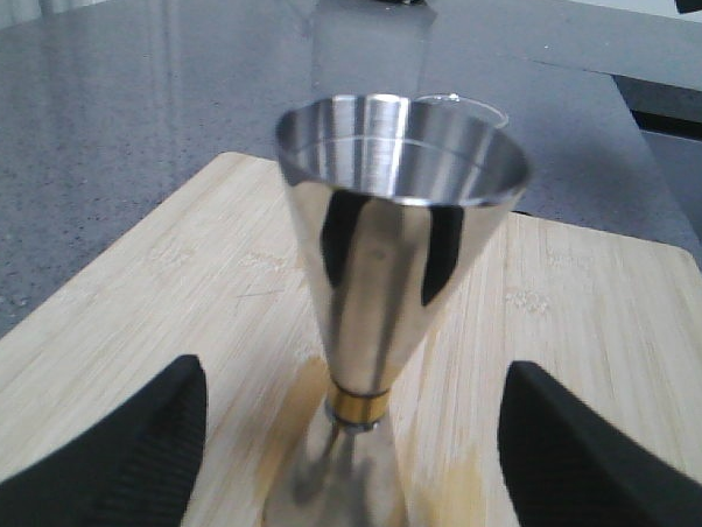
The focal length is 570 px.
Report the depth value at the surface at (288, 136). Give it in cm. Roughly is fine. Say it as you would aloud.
Eleven centimetres
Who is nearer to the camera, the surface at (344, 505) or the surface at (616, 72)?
The surface at (344, 505)
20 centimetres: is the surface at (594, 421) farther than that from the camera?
No
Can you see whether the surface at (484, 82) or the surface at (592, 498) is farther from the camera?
The surface at (484, 82)
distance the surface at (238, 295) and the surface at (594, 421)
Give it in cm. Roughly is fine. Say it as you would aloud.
Seventeen centimetres
